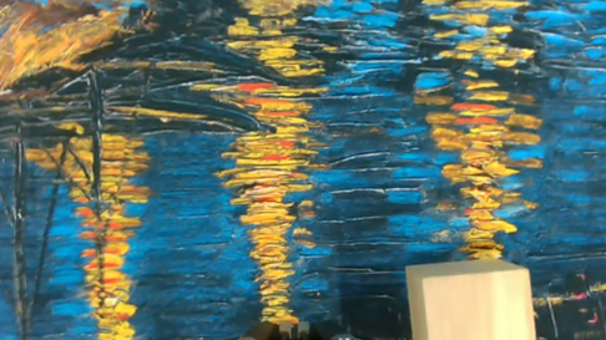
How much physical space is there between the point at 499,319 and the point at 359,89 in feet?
0.557

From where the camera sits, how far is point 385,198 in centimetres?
37.7

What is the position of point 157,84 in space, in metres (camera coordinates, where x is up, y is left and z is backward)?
(0.058, 0.099, -0.386)

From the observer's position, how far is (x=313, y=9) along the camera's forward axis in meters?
0.386

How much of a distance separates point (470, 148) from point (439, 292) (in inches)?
4.28

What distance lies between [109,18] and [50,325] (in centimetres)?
21.2

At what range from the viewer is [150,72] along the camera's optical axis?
38.6 centimetres

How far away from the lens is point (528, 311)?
31.4 centimetres

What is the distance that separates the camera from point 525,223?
37.2 centimetres

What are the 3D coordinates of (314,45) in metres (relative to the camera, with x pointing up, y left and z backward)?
(0.084, -0.008, -0.384)

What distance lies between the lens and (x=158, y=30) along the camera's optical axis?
0.388m

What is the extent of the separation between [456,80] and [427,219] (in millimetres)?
96

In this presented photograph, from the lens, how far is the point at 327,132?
0.381 meters

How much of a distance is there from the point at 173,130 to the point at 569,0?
0.278 meters

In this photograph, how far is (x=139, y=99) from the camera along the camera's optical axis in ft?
1.265

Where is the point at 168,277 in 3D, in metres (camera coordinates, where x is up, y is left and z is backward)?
(-0.072, 0.091, -0.378)

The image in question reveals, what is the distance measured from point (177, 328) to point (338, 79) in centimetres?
20.0

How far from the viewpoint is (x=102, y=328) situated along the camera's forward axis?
0.377 metres
